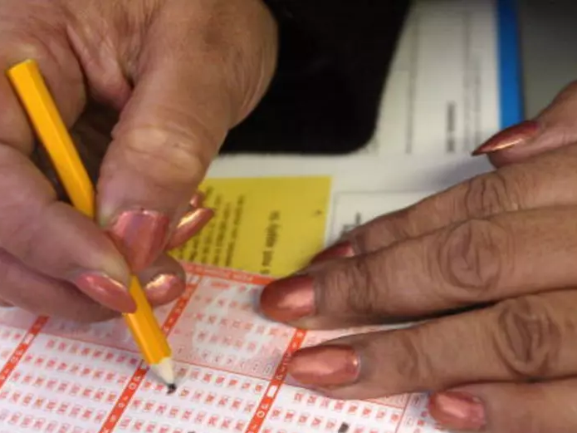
the yellow pencil located at 87,204 longest visible dimension: 8.1 centimetres.
depth of the yellow pencil located at 87,204: 29.1 centimetres.
